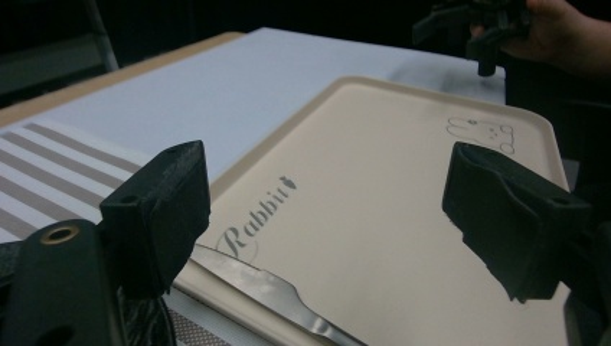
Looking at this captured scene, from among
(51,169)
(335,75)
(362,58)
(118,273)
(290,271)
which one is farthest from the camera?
(362,58)

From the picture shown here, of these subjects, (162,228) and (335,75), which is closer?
(162,228)

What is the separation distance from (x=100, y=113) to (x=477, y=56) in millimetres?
459

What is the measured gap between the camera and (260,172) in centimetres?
28.8

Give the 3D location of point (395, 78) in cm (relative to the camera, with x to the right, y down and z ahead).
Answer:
(14.7, -15.5, 51.1)

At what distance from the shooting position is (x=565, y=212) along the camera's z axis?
6.6 cm

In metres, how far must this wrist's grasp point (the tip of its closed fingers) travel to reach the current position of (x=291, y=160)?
0.200

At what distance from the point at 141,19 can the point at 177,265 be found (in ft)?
6.230

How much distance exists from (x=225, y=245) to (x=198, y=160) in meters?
0.140

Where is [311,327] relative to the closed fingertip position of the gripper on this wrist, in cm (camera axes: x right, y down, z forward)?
(-0.1, 9.2, 6.8)

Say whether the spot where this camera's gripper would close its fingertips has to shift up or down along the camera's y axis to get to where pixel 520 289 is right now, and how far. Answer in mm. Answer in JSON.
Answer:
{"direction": "down", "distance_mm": 32}

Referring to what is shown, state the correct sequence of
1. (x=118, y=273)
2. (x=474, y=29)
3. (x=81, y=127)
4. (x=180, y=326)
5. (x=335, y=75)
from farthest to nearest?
1. (x=335, y=75)
2. (x=474, y=29)
3. (x=81, y=127)
4. (x=180, y=326)
5. (x=118, y=273)

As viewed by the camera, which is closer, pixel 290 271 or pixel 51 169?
pixel 290 271

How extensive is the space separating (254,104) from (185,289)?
0.273 meters

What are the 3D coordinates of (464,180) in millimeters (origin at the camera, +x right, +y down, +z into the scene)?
(46, 2, 91)

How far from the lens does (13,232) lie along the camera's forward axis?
0.224 metres

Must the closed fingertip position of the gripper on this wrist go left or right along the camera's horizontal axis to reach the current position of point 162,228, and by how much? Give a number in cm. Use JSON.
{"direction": "left", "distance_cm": 3.8}

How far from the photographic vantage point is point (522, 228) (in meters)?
0.073

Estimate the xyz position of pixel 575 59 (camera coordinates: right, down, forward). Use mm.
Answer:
(375, -158, 431)

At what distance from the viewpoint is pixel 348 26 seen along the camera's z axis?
0.819 meters

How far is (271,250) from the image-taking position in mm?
218

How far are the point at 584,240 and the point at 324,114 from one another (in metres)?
0.333

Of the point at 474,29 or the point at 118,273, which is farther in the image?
the point at 474,29

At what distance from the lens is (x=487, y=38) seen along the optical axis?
14.28 inches

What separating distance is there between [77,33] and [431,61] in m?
1.820

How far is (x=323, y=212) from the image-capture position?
251 mm

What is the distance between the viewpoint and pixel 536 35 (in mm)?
420
